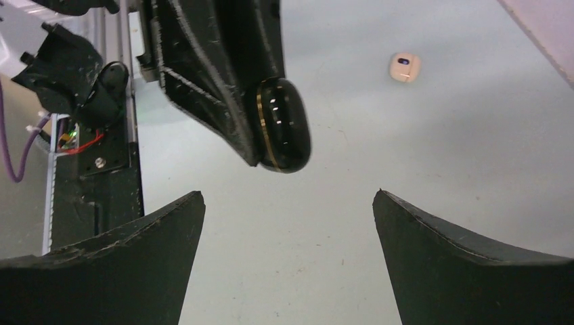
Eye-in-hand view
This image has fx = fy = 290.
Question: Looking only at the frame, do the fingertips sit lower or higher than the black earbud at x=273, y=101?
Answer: lower

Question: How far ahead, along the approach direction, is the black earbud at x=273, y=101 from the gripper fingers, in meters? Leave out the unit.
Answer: 0.036

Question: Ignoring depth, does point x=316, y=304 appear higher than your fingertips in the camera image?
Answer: no

